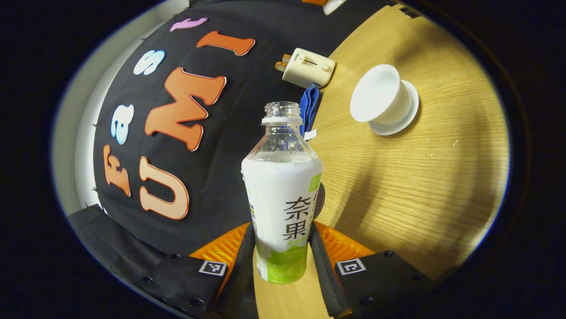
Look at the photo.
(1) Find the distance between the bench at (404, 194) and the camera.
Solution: 4.0 inches
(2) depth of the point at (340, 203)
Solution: 7.6 inches
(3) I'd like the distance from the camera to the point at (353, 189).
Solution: 7.1 inches
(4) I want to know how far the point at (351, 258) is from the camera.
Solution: 2.7 inches
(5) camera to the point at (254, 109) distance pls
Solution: 23.4 inches
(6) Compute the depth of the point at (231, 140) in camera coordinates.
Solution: 23.0 inches
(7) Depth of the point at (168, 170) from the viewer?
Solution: 20.6 inches
